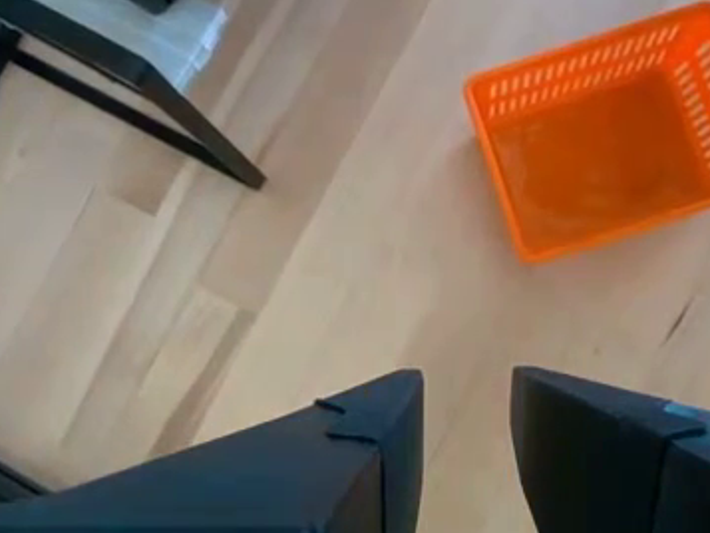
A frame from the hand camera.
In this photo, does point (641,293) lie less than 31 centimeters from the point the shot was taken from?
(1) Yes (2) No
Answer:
2
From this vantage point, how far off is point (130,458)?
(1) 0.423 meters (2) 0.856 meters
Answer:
1
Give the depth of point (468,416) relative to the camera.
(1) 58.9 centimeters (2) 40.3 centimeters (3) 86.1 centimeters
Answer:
2
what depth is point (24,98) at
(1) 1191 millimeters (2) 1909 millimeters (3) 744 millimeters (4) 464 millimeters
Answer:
4
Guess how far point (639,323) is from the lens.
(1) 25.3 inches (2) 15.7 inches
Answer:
2
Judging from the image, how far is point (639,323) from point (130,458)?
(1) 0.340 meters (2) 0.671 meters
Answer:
1
